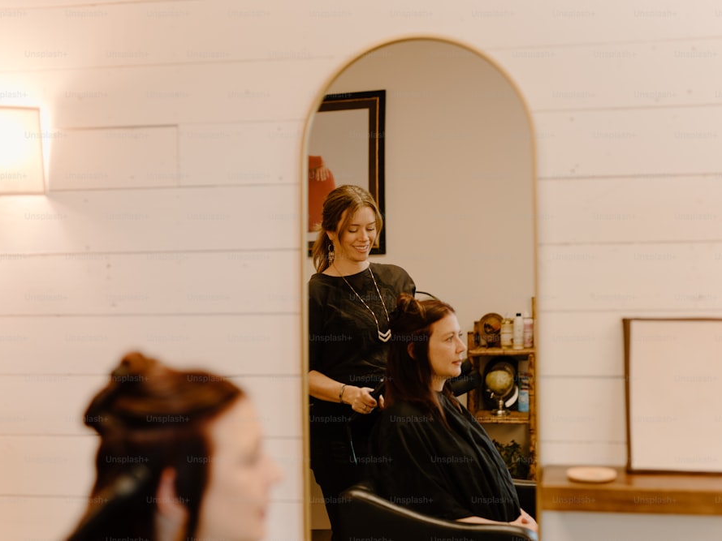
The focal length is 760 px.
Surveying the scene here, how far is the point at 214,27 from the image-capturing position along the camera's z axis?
1865 mm

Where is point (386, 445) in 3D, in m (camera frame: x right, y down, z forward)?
(0.06, 0.39, 1.70)

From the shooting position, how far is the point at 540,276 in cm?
172

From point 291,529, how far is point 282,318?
0.50 metres

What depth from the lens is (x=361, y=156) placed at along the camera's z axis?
175 centimetres

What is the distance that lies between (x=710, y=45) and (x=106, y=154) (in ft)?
4.75

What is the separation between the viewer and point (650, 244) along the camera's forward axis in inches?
66.5

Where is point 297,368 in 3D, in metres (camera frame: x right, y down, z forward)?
(-0.15, 0.23, 1.80)

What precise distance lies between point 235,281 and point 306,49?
1.93 ft

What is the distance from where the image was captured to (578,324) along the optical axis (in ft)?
5.59

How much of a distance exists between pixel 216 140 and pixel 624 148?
0.96 m

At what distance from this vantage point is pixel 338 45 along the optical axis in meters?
1.81

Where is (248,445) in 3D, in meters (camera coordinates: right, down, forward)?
(-0.27, 0.42, 1.80)

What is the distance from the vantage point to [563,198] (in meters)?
1.72

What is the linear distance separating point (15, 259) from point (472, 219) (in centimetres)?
115

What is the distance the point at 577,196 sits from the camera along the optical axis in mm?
1712

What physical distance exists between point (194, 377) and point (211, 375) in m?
0.04

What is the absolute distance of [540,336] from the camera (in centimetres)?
171
